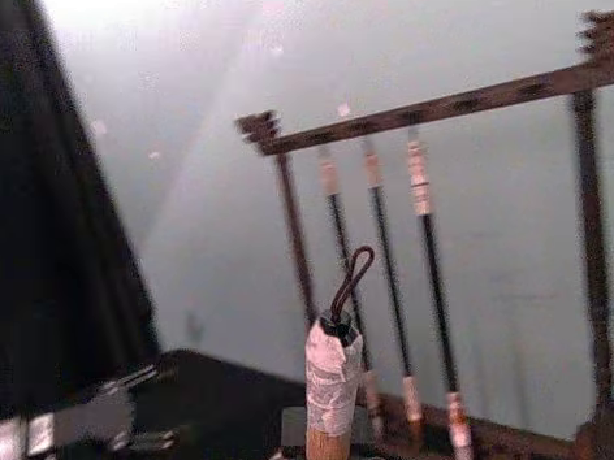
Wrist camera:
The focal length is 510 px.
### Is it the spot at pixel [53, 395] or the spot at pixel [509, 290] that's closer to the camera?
the spot at pixel [509, 290]

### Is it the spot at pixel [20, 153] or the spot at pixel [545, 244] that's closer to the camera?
the spot at pixel [545, 244]

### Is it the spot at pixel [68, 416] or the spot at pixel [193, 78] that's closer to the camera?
the spot at pixel [68, 416]

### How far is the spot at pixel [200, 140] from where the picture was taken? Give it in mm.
767 mm

